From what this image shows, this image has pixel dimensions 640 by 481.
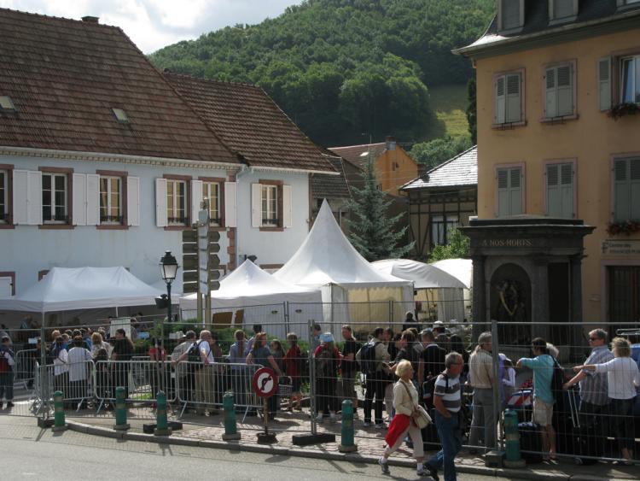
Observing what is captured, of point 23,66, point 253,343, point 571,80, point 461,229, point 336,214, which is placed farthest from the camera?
point 336,214

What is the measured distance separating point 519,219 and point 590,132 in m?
7.13

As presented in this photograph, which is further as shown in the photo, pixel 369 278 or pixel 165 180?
pixel 165 180

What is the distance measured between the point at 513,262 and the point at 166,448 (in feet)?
31.8

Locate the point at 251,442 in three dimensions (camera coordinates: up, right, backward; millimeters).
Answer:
(-3093, -1051, -15289)

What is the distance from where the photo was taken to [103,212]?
33500mm

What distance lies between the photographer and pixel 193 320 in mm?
23422

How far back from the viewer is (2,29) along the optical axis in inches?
1331

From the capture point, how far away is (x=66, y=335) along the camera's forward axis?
70.7ft

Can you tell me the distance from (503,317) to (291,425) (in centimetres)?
737

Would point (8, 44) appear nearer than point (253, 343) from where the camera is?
No

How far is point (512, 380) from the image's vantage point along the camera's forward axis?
45.1ft

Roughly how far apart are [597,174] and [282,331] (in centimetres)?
1081

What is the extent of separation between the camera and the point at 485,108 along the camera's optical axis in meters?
30.6

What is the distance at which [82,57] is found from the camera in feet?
118

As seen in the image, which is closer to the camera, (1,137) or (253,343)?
(253,343)

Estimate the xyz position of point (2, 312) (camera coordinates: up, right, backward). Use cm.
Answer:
(-211, -934, -2947)

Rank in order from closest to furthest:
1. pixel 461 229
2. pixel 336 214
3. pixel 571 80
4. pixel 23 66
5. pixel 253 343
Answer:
1. pixel 253 343
2. pixel 461 229
3. pixel 571 80
4. pixel 23 66
5. pixel 336 214

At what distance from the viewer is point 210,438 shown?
15852 mm

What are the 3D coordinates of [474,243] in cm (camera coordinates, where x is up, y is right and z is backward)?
(-6, 348, -2258)

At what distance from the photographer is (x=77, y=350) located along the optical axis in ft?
64.5

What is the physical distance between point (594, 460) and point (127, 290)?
1924 cm

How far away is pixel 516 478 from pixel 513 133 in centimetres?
1907
